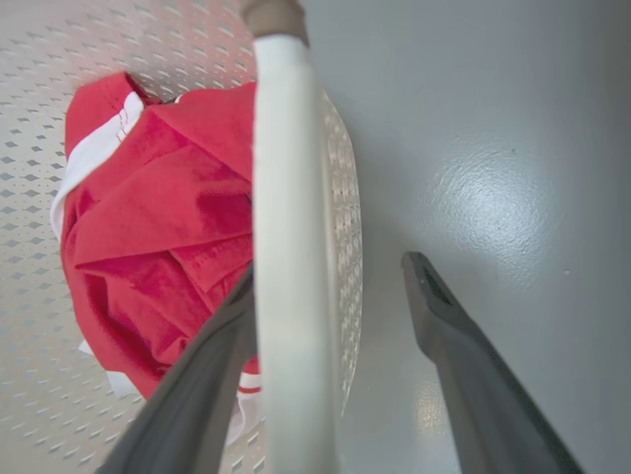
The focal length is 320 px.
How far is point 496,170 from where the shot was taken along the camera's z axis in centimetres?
15.9

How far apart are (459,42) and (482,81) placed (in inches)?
0.93

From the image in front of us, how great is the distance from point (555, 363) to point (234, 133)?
0.20 meters

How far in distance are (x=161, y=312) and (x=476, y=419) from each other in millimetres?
136

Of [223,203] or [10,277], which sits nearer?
[223,203]

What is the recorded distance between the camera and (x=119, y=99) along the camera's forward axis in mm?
167

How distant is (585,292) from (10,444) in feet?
1.05

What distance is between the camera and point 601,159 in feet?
0.47

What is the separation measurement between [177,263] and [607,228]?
0.669 ft

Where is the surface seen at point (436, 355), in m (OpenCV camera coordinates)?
(0.030, 0.030, 0.079)

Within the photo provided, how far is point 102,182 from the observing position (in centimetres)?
16.2

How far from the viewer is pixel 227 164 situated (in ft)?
0.47

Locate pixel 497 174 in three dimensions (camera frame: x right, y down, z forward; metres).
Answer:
(0.093, -0.032, 0.160)

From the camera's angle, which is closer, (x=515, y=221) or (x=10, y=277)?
(x=515, y=221)

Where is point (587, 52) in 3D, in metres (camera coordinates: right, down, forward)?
(0.127, -0.086, 0.140)

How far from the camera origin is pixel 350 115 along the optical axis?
7.05 inches

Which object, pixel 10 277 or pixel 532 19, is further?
pixel 10 277

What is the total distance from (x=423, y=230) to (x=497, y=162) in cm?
5.0

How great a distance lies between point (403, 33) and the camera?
0.548ft

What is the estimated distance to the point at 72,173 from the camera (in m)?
0.17

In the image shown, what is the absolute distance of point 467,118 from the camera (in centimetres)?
16.2
